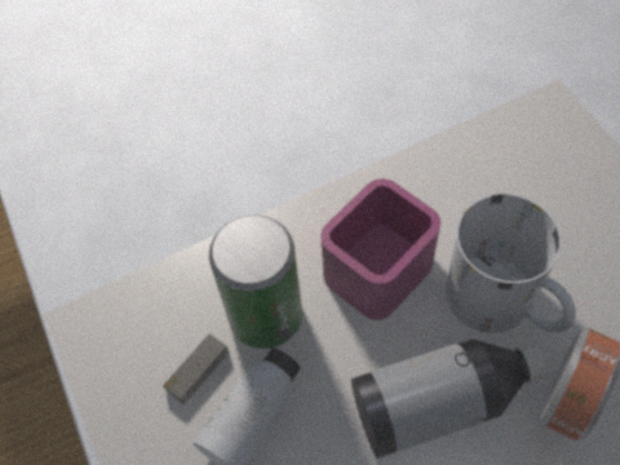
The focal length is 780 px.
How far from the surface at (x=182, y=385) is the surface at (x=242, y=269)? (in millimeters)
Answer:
132 mm.
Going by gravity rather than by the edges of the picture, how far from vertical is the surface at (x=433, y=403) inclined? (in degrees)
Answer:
63 deg.
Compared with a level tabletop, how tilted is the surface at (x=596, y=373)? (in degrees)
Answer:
10 deg.
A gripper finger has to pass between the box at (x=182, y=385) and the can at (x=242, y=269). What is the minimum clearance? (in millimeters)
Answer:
13 mm.
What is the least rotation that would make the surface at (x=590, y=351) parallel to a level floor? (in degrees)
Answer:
11 deg.
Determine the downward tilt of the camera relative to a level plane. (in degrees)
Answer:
59 deg.
